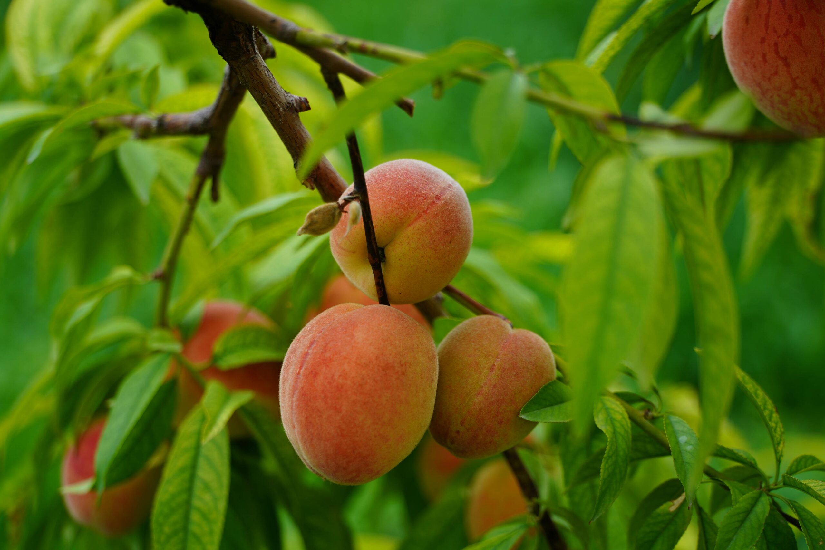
Operator: camera to the thin twig at (361, 192) distance pls
Report lengths in millimetres. No need to be exact.
Robot: 457 millimeters.
Operator: How much jaw opening does the peach at (358, 391) require? Report lengths in millimetres. No need to be exact.
Robot: 66 millimeters.
Operator: Teleop here, how wide is the green leaf at (608, 277) so I can set the jaws? Report lengths in millimetres. No need to be exact.
Robot: 29 millimeters.
Operator: Is the peach at (358, 391) or the green leaf at (608, 277) the nearer one?
Robot: The green leaf.
Operator: distance from the thin twig at (361, 192) to the green leaf at (608, 277)? Report lengths in millimetres. No need to be exact.
Robot: 130 millimeters.
Operator: how long is the thing, the thin twig at (361, 192)
Report lengths in millimetres. No need to be exact.
Robot: 101 millimeters.
